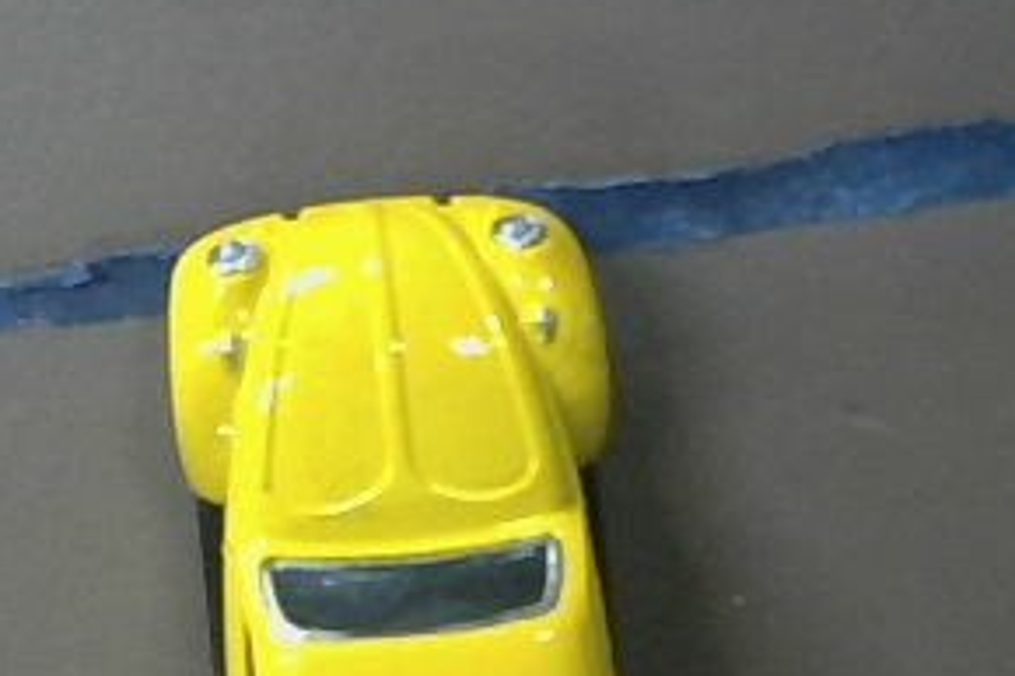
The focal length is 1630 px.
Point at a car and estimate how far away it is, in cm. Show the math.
Location: (390, 380)
Edge pixels: (212, 592), (592, 557)
Size in pixels = √((592 - 212)² + (592 - 557)²) = 382 px
Physical size ≈ 3.9 cm
Depth = focal length × physical size / size in pixels = 1630 × 3.9 / 382 = 16.6 cm
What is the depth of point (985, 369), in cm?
19.2
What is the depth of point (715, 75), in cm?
19.4
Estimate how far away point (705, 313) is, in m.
0.19
